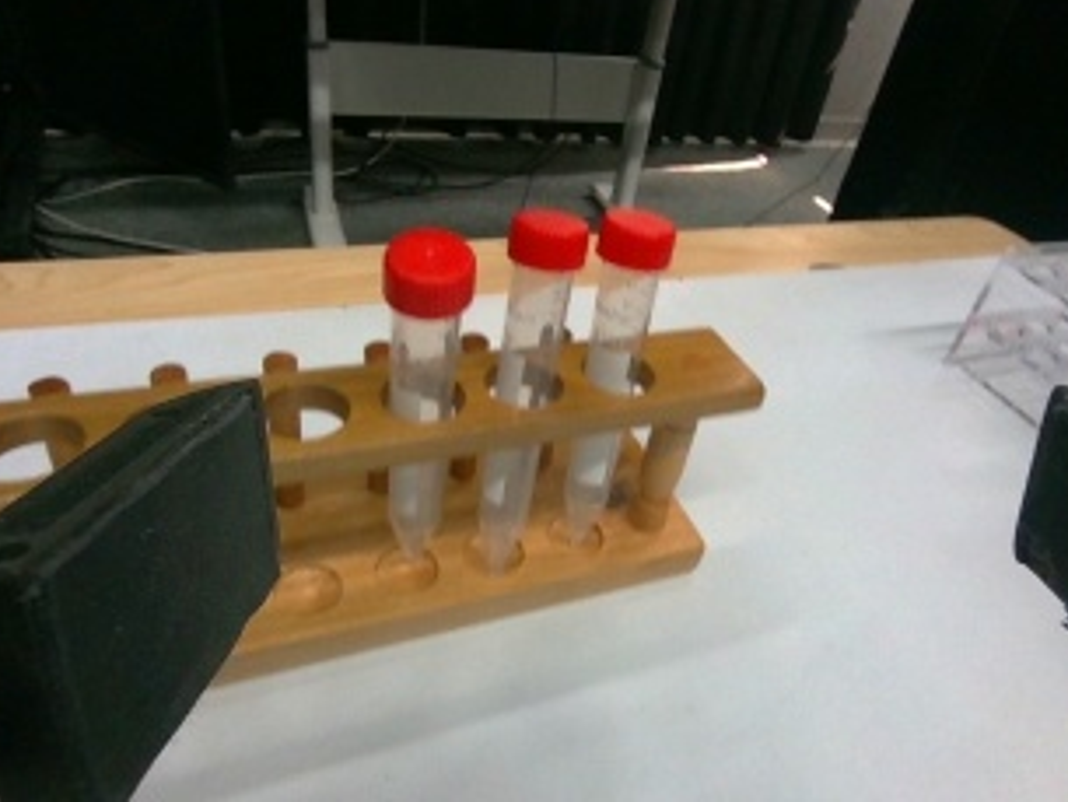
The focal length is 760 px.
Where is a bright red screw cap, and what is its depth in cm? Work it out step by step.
Pixel: (428, 253)
Endpoints: (383, 273), (474, 273)
Size in pixels = 474 - 383 = 91 px
Real size ≈ 2.0 cm
Depth = focal length × real size / size in pixels = 760 × 2.0 / 91 = 16.7 cm
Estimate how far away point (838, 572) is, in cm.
29.4
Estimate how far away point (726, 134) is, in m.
2.513
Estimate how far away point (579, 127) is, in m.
2.330
